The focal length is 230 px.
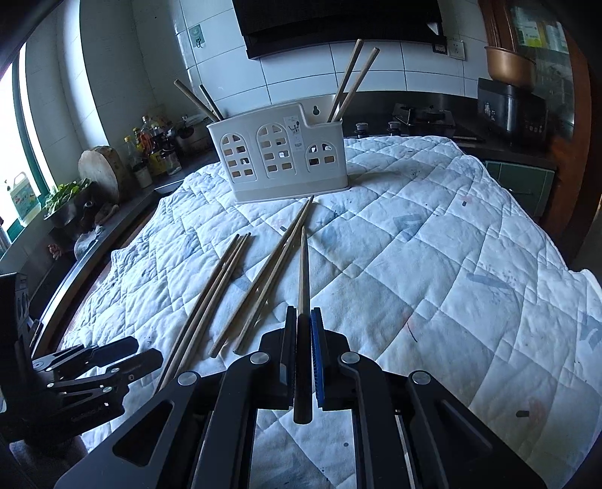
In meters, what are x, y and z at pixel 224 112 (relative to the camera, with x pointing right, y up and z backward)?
(-0.394, 0.744, -0.988)

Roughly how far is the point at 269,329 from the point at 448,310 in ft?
0.50

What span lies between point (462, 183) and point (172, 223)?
52.0cm

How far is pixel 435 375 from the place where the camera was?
127mm

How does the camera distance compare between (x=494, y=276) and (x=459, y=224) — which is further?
(x=459, y=224)

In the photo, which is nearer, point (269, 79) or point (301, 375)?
point (301, 375)

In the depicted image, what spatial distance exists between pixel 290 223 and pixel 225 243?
8.9 cm

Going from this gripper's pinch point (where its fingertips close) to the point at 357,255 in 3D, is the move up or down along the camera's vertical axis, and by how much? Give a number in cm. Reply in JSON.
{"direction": "up", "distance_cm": 3.7}

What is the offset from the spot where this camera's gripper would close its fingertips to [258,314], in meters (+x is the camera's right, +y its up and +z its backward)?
(-0.038, -0.015, -0.069)

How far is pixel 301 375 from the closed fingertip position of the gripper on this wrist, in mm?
42

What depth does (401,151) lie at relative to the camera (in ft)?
1.40

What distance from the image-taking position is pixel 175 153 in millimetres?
780

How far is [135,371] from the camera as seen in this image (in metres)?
0.13

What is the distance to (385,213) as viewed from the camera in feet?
0.91

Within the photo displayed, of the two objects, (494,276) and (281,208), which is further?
(281,208)

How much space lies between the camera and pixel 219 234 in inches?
12.38

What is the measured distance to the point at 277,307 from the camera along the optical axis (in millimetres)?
203

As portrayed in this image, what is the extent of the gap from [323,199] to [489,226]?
0.24 meters

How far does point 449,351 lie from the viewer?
136 mm

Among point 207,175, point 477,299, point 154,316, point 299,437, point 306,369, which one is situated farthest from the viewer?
point 207,175

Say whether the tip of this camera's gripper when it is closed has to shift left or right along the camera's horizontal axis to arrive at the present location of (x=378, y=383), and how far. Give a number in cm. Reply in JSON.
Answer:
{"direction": "right", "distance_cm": 2.4}

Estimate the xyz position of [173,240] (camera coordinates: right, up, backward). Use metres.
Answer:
(-0.207, 0.025, -0.339)

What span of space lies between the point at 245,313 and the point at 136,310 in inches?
6.38

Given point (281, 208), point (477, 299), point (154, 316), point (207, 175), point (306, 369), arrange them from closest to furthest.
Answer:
point (306, 369) → point (477, 299) → point (154, 316) → point (281, 208) → point (207, 175)

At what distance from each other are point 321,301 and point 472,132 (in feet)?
2.83

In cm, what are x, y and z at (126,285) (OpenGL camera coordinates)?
(-26.6, -4.5, -28.1)

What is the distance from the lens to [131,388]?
0.15 meters
